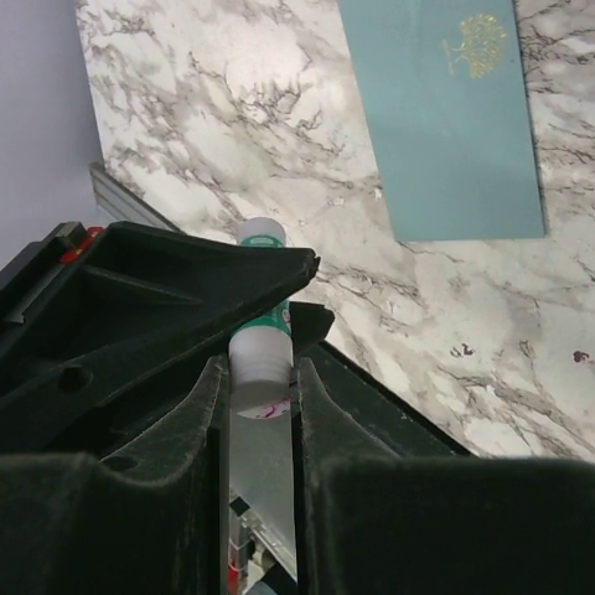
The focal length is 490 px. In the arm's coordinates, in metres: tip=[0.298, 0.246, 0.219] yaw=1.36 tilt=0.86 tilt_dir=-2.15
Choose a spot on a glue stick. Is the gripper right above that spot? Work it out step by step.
Glue stick: pixel (259, 347)
Going straight down, the gripper lands at: (556, 187)
Error right in the picture ~ -0.001 m
Error up in the picture ~ 0.008 m (measured in the arm's xy plane; from this camera angle, the point appears below the landing spot)
Picture right, in the arm's axes = (cos(yaw), sin(yaw)) = (cos(1.36), sin(1.36)) = (0.209, 0.978)
Picture up, in the arm's axes = (-sin(yaw), cos(yaw)) = (-0.978, 0.209)
Move = error right * picture right + error up * picture up = -0.001 * (0.209, 0.978) + 0.008 * (-0.978, 0.209) = (-0.008, 0.001) m
Goal = tip + move = (0.298, 0.246) + (-0.008, 0.001) = (0.290, 0.247) m
Length of the move = sqrt((-0.008)**2 + 0.001**2) = 0.008 m
Lined up (within 0.02 m)? 0.008 < 0.02, so yes
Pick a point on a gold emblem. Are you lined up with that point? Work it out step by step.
Gold emblem: pixel (480, 48)
Going straight down, the gripper lands at: (556, 187)
Error right in the picture ~ -0.057 m
Error up in the picture ~ 0.066 m
Picture right, in the arm's axes = (cos(yaw), sin(yaw)) = (cos(1.36), sin(1.36)) = (0.209, 0.978)
Picture up, in the arm's axes = (-sin(yaw), cos(yaw)) = (-0.978, 0.209)
Move = error right * picture right + error up * picture up = -0.057 * (0.209, 0.978) + 0.066 * (-0.978, 0.209) = (-0.076, -0.042) m
Goal = tip + move = (0.298, 0.246) + (-0.076, -0.042) = (0.222, 0.204) m
Length of the move = sqrt((-0.076)**2 + (-0.042)**2) = 0.087 m
Lined up (within 0.02 m)? 0.087 >= 0.02, so no
